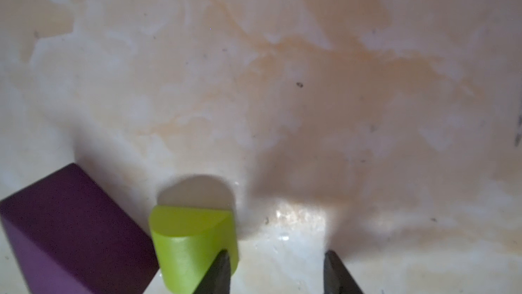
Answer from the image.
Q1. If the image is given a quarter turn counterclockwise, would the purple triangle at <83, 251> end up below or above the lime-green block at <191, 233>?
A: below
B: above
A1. A: below

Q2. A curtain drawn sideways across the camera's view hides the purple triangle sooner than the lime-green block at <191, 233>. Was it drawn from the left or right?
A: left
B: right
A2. A: left

